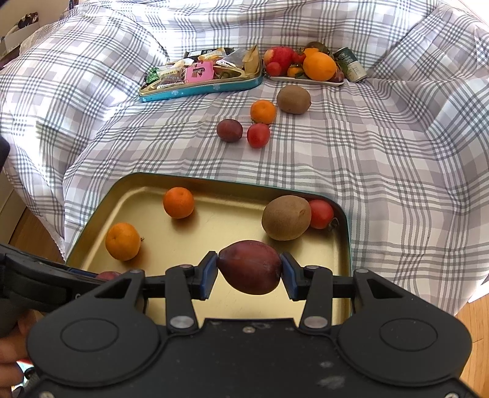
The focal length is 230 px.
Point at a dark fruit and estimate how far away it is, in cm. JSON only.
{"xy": [250, 265], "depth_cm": 12.1}
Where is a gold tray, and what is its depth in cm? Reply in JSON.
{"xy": [226, 216], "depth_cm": 28.0}
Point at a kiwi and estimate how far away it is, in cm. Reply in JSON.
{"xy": [286, 219], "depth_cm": 23.1}
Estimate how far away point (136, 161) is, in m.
0.34
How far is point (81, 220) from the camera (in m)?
0.30
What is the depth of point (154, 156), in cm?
34.3
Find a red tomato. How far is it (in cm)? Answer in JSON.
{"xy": [321, 210], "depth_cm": 25.0}
